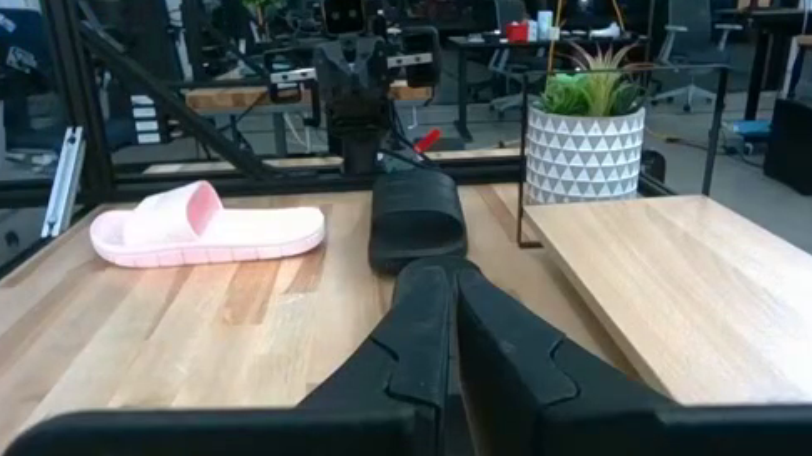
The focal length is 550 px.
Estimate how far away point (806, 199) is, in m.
3.091
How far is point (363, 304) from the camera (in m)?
0.470
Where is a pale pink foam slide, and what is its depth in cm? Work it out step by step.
Location: (181, 231)
Opposite edges: (90, 230), (322, 214)
Size in the image = √((322 − 90)² + (230 − 214)²) = 233 px
Real size ≈ 24.0 cm
Depth = focal length × real size / size in the image = 550 × 24.0 / 233 = 56.7 cm
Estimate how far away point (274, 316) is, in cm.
45.5
